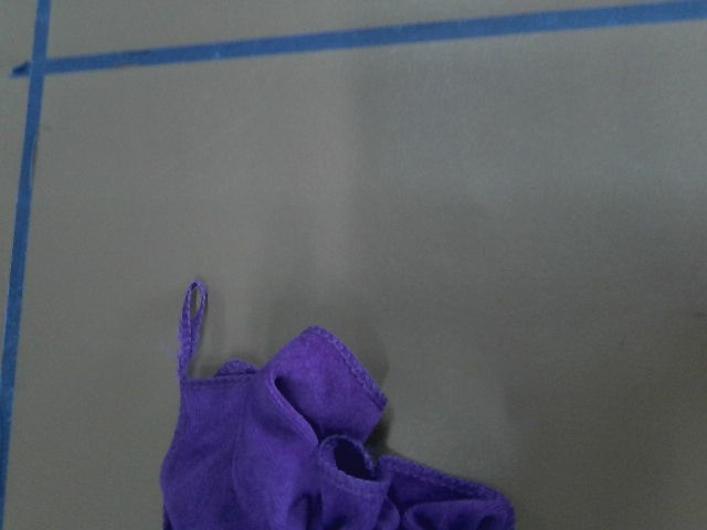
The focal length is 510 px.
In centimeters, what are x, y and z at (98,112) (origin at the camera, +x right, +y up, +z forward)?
(-14.3, 8.5, 28.6)

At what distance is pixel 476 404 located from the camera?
23.1 centimetres

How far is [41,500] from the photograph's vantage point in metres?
0.27

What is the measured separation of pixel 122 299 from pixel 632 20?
0.941 ft

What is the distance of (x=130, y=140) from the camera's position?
280mm

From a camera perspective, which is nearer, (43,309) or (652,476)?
(652,476)

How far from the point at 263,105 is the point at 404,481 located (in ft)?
0.64

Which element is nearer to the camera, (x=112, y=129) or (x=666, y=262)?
(x=666, y=262)

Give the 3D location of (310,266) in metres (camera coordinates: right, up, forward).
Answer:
(-0.022, -0.002, 0.253)

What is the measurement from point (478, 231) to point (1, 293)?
26.3cm

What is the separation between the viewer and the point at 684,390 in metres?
0.22

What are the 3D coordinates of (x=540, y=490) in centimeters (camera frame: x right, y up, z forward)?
(8.1, -9.9, 22.3)

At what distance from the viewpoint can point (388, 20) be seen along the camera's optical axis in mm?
258

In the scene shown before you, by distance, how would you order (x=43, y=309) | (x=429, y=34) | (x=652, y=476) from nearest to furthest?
(x=652, y=476), (x=429, y=34), (x=43, y=309)

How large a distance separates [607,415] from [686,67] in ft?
0.52

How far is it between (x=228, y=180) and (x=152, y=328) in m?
0.09

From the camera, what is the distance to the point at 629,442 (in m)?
0.22

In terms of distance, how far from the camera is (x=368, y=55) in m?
0.26

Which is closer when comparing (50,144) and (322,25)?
(322,25)

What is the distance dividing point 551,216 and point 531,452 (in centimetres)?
10.6

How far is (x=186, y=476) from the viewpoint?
0.776ft

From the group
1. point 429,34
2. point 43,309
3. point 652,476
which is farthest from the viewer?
point 43,309

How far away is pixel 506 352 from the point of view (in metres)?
0.23
